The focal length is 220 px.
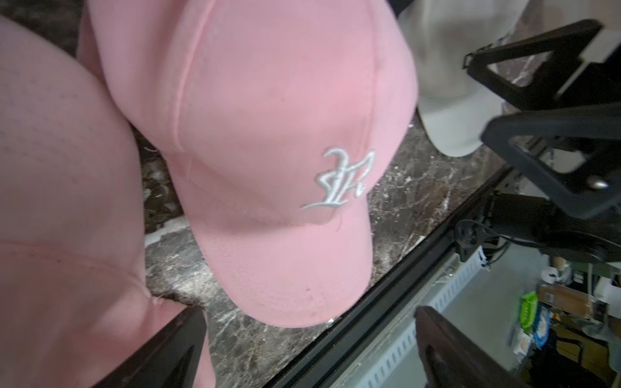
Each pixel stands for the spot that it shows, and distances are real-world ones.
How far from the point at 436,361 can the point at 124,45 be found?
16.7 centimetres

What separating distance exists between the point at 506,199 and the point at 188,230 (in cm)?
43.2

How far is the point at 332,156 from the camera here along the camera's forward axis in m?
0.100

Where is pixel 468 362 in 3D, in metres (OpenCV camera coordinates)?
(0.048, 0.047, 0.064)

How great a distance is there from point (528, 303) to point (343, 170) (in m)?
0.691

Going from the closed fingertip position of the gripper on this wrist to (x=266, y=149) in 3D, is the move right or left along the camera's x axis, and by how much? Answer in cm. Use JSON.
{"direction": "left", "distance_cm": 1.8}

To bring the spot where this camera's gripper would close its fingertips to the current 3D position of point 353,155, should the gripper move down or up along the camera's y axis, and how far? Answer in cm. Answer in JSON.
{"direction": "up", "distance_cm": 6.7}

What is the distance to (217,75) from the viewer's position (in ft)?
0.258

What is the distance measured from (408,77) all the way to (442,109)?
21.2 centimetres

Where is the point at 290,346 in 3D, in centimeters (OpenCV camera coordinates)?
(-1.7, 14.0, 21.1)

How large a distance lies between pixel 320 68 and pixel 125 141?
0.360ft

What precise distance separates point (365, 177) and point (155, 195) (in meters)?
0.134

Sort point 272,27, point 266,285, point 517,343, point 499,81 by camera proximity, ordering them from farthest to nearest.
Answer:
1. point 517,343
2. point 499,81
3. point 266,285
4. point 272,27

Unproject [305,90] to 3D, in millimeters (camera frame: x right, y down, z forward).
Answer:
(-1, -37, 84)

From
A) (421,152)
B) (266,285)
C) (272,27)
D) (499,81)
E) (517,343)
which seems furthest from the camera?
(517,343)

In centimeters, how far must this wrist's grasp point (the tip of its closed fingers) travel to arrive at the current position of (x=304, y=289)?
6.9

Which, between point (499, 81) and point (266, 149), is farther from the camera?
point (499, 81)

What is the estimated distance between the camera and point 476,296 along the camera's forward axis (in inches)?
15.35

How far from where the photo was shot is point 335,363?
246mm

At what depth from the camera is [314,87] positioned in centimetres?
8.4

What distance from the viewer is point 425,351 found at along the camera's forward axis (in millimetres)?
88

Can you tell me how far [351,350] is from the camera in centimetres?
25.5

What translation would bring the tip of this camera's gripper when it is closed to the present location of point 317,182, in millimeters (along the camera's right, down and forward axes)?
(5, -55, 13)

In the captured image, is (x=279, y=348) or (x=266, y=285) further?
(x=279, y=348)

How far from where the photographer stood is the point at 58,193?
0.092m

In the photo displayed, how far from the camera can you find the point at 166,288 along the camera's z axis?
0.152 metres

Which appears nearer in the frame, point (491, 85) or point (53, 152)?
point (53, 152)
